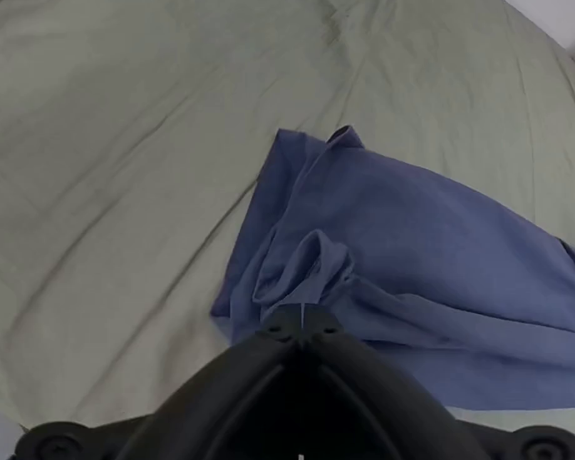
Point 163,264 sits 18.6 cm from the camera.
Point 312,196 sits 23.3 cm from the camera.
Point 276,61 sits 28.7 cm from the camera.
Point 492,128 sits 37.7 cm from the camera.
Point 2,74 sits 18.6 cm from the camera.
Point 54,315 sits 15.4 cm from the camera.
